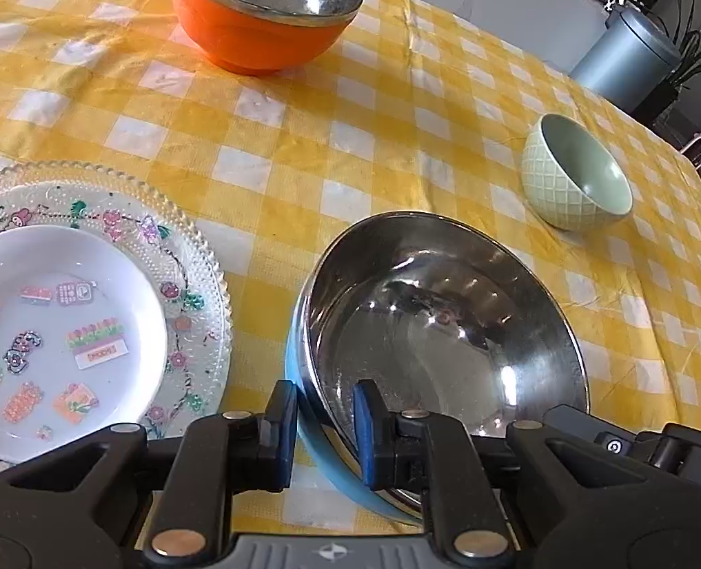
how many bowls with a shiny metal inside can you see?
two
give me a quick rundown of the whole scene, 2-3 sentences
A black gripper reaches in from the bottom of the frame over a table with a checked cloth, with its jaws at the near rim of a blue bowl. A decorated plate with a white dish on it is to the left, an orange bowl is at the top, and a pale green textured bowl is to the right. A grey cylindrical object and some dark cables show in the top right corner.
Is the yellow checked cloth near (54, 87) nearer than 530 millimeters to the camera or not? Return JSON.
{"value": true}
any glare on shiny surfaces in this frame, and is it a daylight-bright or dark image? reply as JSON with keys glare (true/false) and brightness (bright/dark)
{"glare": true, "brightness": "bright"}
Estimate the camera's range to point (508, 3). I need it in millimeters. Return JSON.
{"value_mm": 1326}
Next: depth of the grey bin near (629, 60) minus depth of point (516, 265). I need it in millimeters. Return JSON.
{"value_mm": 1037}
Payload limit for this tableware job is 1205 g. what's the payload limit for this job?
The payload limit is 1205 g.
